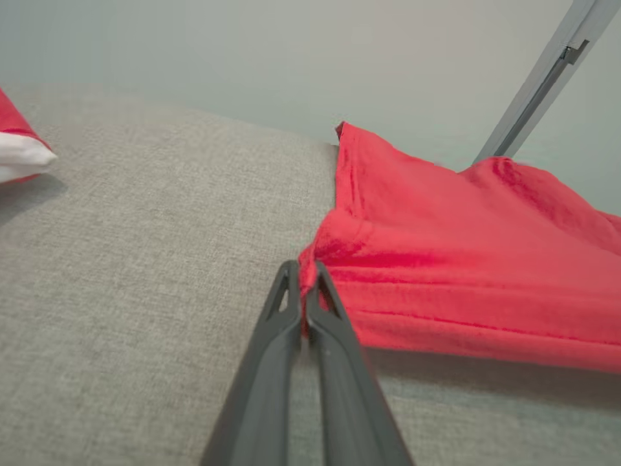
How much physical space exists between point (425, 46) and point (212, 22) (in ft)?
0.994

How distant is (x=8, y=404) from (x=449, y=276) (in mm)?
170

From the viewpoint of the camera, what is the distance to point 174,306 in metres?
0.130

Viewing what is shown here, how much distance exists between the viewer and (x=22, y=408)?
9.4cm

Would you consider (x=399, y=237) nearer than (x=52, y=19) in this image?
Yes

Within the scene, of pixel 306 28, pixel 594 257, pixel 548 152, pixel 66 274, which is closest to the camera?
pixel 66 274

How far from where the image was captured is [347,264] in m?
0.152

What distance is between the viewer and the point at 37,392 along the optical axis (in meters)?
0.098

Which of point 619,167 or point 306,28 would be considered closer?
point 306,28

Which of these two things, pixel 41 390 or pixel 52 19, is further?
pixel 52 19

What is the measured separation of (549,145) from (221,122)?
1.811ft

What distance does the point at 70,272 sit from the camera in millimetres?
130

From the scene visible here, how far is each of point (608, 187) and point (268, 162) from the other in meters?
0.673

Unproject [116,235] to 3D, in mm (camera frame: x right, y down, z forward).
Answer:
(-92, 1, 149)

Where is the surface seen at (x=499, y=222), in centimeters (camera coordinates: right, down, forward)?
(12.5, -0.7, 21.1)

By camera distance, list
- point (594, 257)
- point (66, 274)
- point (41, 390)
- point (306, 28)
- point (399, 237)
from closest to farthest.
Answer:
point (41, 390)
point (66, 274)
point (399, 237)
point (594, 257)
point (306, 28)

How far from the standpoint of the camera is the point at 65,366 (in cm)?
10.5

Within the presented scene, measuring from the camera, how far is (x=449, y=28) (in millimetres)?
423

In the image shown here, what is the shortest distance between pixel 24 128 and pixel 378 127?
0.470 meters

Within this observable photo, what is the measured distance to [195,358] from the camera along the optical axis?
4.59 inches

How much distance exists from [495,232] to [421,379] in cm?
11.5

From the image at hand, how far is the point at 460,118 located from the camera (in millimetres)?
506

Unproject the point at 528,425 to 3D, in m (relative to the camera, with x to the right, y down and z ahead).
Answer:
(0.086, 0.077, 0.125)
